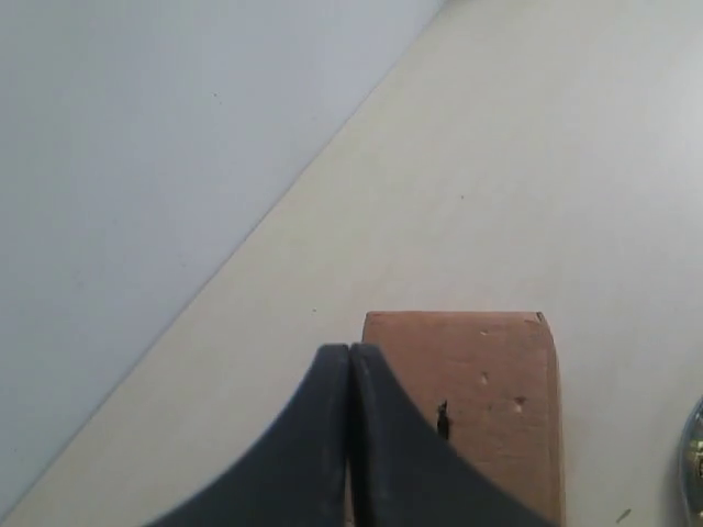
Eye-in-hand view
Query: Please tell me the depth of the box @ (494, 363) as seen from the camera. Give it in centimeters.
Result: roughly 36.7 centimeters
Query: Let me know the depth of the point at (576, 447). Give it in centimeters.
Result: roughly 41.6 centimeters
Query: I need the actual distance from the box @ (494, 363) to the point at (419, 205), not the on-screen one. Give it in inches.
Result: roughly 10.9 inches
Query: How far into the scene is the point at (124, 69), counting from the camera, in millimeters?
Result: roughly 493 millimeters
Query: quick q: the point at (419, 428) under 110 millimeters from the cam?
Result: yes
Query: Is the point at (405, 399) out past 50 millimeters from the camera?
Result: yes
